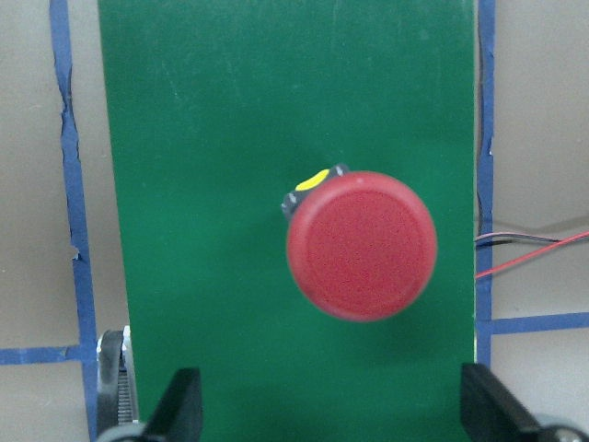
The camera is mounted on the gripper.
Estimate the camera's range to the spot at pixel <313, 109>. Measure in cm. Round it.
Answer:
Maybe 18 cm.
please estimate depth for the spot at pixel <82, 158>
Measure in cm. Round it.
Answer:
The spot at pixel <82, 158> sits about 24 cm away.
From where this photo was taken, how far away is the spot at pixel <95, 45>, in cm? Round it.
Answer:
About 24 cm from the camera.
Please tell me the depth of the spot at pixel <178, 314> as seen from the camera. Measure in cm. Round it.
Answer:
Approximately 18 cm.
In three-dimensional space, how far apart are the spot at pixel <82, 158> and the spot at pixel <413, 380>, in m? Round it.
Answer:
Approximately 0.21 m.
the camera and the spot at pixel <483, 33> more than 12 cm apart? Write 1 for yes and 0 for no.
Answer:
1
